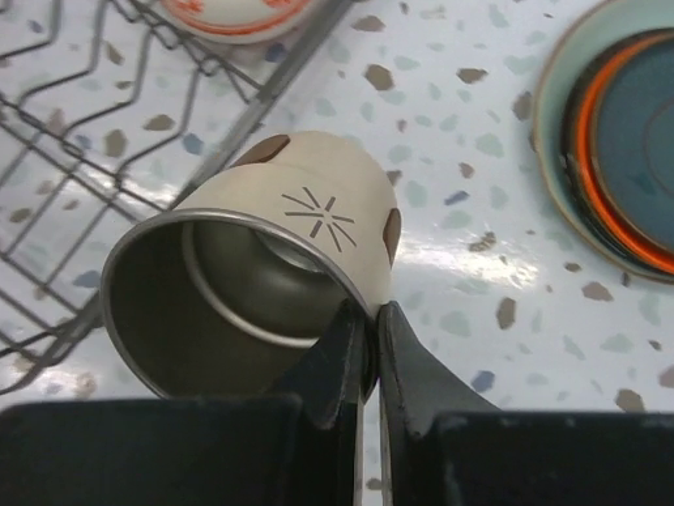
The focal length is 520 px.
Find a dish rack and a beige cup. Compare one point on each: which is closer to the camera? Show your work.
Dish rack: at (35, 168), depth ≈ 32.6 cm
Beige cup: at (227, 283), depth ≈ 18.0 cm
Compare the depths: 18.0 < 32.6
Answer: beige cup
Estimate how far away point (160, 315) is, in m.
0.16
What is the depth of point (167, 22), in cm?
33.8
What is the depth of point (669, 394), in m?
0.33
